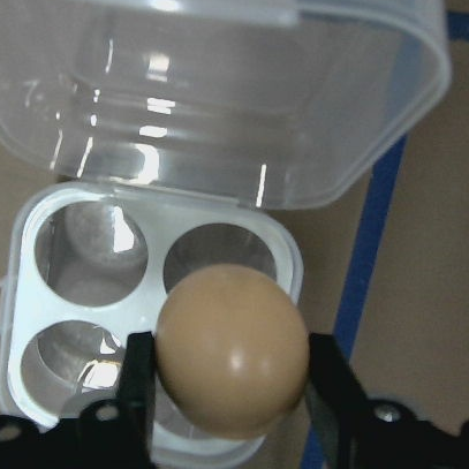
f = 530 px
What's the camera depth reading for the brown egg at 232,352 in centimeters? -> 12.7
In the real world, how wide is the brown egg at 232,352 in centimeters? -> 3.9
